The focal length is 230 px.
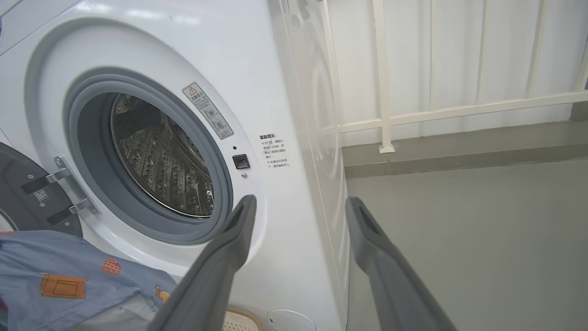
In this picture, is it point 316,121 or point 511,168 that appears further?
point 511,168

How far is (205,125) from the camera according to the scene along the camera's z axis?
1.017ft

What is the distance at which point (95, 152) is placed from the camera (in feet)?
1.413

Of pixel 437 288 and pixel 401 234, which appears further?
pixel 401 234

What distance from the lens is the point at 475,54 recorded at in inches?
32.08

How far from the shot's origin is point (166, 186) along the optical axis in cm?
63.8

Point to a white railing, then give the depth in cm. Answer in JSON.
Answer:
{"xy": [385, 91], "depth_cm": 91.2}

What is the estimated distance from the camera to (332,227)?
42.1 centimetres

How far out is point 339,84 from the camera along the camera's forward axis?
0.955 m

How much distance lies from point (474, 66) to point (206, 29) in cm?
101.7

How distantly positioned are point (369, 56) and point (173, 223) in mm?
886

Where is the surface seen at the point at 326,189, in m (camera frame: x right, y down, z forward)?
(0.056, 0.041, 0.390)

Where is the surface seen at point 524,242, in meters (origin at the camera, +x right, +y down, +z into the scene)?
(0.602, 0.199, 0.560)

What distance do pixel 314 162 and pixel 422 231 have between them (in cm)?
55.5

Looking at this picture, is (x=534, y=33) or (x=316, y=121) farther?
(x=534, y=33)

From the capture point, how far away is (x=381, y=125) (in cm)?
98.1

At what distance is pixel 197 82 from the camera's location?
11.04 inches

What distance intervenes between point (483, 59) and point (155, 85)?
1071 mm
